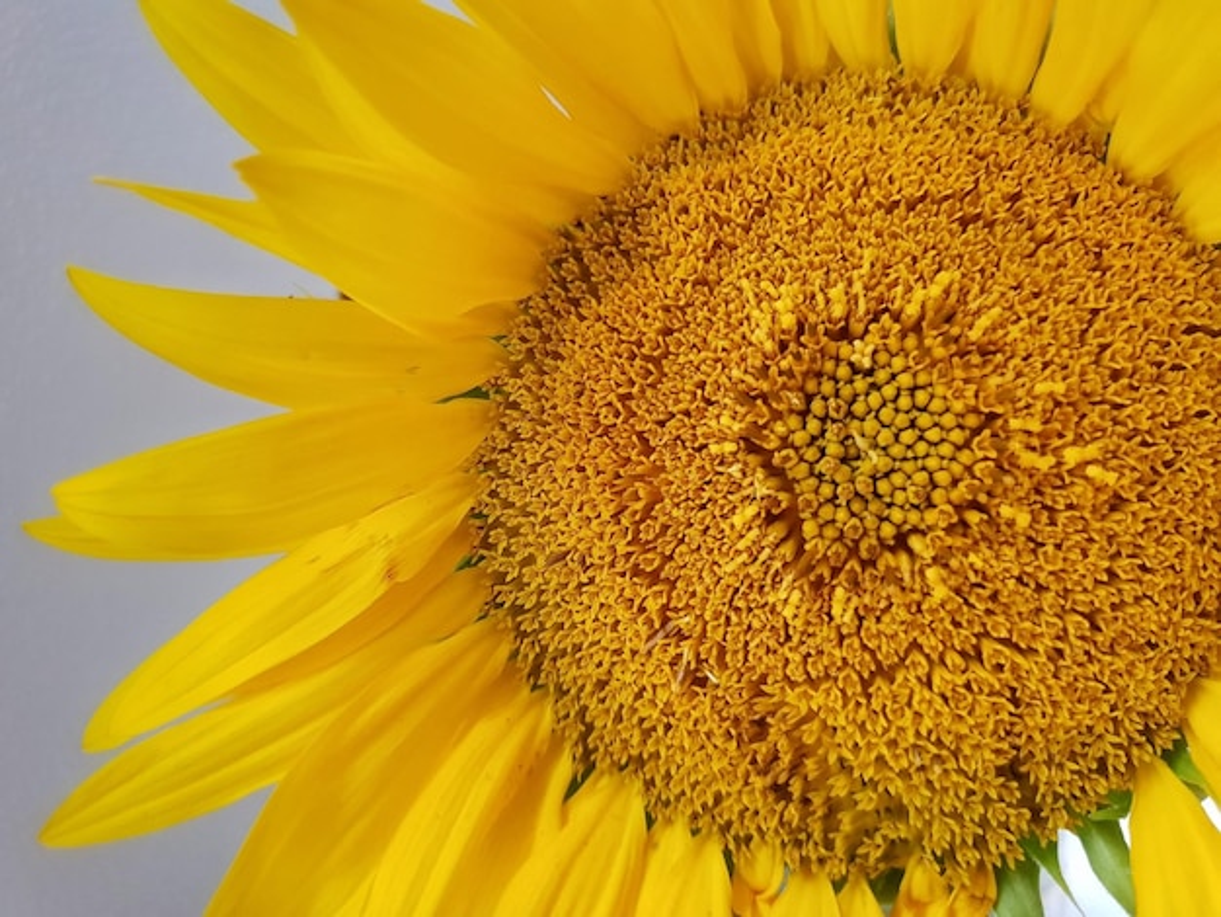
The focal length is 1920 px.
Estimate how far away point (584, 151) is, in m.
0.29
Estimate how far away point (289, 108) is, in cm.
29.0
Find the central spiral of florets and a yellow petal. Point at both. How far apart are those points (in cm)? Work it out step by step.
Central spiral of florets: pixel (874, 441), depth: about 27.8 cm
Yellow petal: pixel (272, 477), depth: about 29.8 cm
Difference across the image: about 9.1 cm
Depth difference = 29.8 - 27.8 = 2.0 cm
Straight-line distance = sqrt(difference across the image^2 + depth difference^2) = sqrt(9.1^2 + 2.0^2) = 9.3 cm
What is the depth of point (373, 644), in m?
0.32
